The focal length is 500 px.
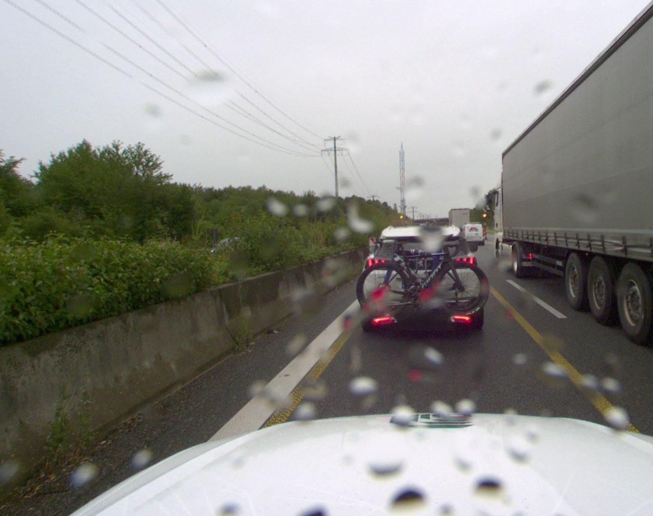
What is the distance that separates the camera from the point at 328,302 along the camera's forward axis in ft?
34.9

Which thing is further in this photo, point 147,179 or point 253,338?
point 147,179

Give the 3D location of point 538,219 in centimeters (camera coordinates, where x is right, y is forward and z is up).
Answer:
(495, 1081, 86)

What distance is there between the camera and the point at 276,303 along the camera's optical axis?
870 centimetres

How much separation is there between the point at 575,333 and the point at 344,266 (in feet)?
26.8

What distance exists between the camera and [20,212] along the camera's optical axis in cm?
4106

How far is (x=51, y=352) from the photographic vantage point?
4.05m

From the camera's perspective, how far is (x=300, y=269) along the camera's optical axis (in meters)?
10.4

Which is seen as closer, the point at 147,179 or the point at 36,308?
the point at 36,308

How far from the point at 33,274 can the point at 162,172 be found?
41412 mm

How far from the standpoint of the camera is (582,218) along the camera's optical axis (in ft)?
24.5

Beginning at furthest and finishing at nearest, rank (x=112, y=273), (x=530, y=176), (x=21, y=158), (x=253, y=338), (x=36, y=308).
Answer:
(x=21, y=158) → (x=530, y=176) → (x=253, y=338) → (x=112, y=273) → (x=36, y=308)

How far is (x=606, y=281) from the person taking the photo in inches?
268

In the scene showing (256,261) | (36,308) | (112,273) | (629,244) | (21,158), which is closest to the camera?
(36,308)

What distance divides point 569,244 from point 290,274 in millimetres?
5215

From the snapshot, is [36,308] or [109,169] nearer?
[36,308]

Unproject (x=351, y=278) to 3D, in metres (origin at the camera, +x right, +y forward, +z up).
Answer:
(0.89, 14.92, -0.58)

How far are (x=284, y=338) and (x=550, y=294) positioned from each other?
6.18m

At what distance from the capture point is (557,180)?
8975mm

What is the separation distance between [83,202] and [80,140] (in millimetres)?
7361

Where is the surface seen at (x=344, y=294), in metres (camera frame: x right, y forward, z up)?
(0.53, 11.75, -0.82)

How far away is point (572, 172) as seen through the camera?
7900 mm

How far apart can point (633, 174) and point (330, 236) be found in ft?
40.5
